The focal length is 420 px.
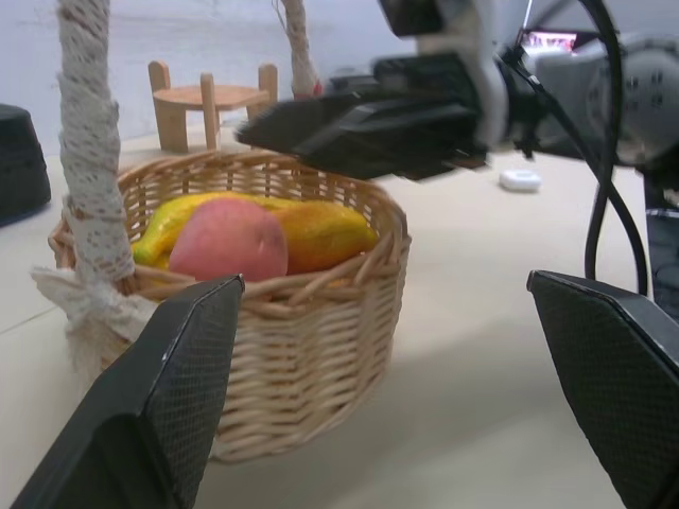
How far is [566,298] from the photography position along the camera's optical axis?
0.09 metres

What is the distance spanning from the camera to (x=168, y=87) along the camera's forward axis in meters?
0.65

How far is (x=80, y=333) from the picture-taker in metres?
0.16

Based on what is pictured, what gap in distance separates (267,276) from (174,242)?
0.07 meters

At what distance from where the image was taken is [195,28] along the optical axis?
0.77 metres

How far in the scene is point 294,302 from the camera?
16.3 centimetres

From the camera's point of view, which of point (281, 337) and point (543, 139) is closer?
point (281, 337)

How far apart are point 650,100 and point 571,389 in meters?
0.20

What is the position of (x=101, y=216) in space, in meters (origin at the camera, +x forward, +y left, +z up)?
(0.138, 0.078, 0.013)

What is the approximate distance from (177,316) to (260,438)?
14.5 cm

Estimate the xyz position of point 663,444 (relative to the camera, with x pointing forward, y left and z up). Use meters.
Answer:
(0.060, -0.047, -0.027)

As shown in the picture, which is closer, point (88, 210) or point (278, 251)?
point (88, 210)

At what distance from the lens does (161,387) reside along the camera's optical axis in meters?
0.06

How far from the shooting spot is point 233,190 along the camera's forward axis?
328 mm

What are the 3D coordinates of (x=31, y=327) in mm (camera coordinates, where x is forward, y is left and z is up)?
(292, 215, -49)

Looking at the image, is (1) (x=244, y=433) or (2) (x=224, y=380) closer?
(2) (x=224, y=380)

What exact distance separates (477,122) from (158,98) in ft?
1.75

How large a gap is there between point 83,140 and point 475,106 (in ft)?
0.49

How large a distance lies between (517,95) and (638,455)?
18.0 centimetres

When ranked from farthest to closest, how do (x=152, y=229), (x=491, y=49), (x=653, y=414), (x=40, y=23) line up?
(x=40, y=23) > (x=152, y=229) > (x=491, y=49) > (x=653, y=414)

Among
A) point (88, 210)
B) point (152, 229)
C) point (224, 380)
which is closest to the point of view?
point (224, 380)

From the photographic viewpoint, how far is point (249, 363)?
17.3 centimetres

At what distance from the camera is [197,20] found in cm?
76.5
